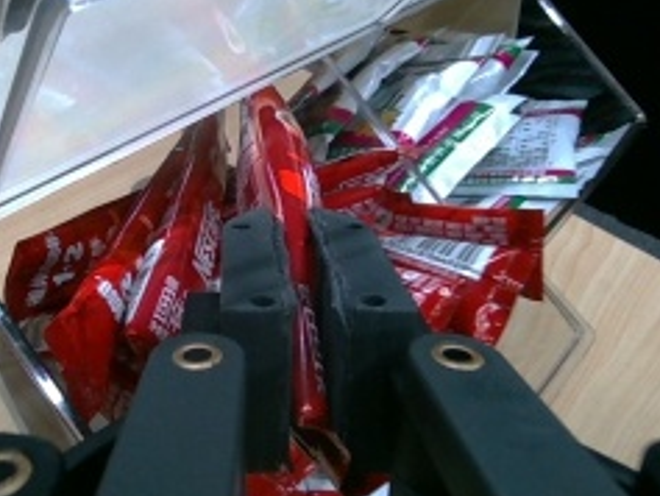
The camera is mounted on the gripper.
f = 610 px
closest to cam between the red sachet @ 274,190 and the point at 552,168? Answer: the red sachet @ 274,190
The point at 23,391 and the point at 586,263: which one is nearer to the camera? Answer: the point at 23,391
